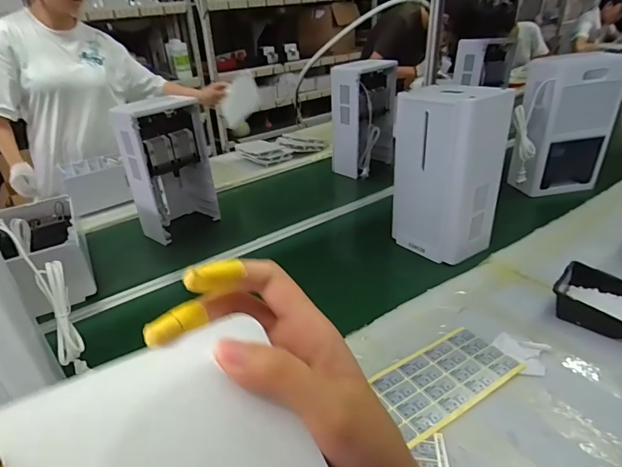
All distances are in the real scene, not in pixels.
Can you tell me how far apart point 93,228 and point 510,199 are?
126.2cm

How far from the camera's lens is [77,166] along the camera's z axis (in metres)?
1.367

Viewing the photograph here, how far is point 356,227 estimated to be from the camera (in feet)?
5.004

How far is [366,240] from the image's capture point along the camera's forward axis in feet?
4.939

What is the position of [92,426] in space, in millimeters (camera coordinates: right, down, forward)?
(-82, 73, 143)

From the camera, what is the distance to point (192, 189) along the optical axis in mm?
1216

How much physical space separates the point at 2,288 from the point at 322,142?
138.6cm

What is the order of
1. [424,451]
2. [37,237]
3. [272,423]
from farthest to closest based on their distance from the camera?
[37,237]
[424,451]
[272,423]

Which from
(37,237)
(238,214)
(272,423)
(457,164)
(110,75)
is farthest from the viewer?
(238,214)

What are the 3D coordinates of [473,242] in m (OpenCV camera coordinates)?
(0.365, 0.023, 0.935)

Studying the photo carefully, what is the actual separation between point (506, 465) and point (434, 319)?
0.979 feet

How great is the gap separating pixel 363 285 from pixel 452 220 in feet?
2.312

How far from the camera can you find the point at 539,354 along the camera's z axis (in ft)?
2.150

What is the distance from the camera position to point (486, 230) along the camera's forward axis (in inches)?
37.32

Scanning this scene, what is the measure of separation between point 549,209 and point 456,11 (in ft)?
4.100

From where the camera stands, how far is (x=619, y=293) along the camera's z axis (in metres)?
0.749

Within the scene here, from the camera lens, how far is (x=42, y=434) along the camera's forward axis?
5.40 inches

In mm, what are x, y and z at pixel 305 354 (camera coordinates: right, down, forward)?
(-3, 59, 193)

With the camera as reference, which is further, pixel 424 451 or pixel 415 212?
pixel 415 212

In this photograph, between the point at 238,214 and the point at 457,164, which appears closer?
the point at 457,164

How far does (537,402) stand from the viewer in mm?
607

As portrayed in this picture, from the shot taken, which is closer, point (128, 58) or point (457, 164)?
point (457, 164)

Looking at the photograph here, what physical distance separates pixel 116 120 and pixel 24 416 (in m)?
1.005
